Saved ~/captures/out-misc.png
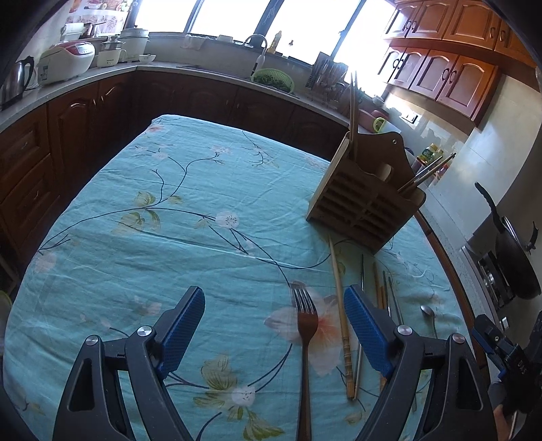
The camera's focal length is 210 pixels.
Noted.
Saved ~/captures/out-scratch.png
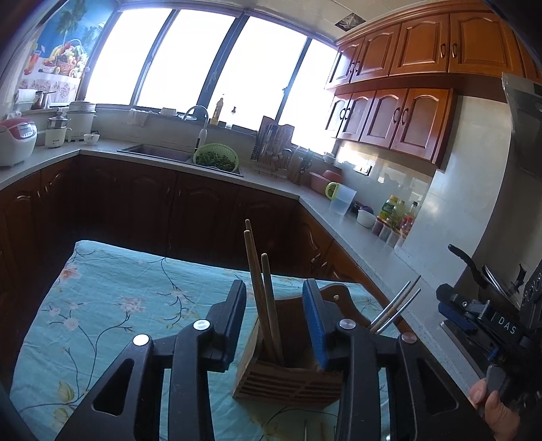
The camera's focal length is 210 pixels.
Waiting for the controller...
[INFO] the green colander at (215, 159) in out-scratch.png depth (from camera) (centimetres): 137.0
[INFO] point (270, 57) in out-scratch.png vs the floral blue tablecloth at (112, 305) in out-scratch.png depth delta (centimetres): 122.8
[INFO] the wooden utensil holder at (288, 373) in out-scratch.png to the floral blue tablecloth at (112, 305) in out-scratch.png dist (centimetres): 29.3
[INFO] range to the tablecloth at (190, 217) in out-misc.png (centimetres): 29.3
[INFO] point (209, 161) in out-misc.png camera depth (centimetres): 39.3
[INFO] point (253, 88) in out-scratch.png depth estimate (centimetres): 161.0
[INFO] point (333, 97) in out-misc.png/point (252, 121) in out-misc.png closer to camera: point (252, 121) in out-misc.png
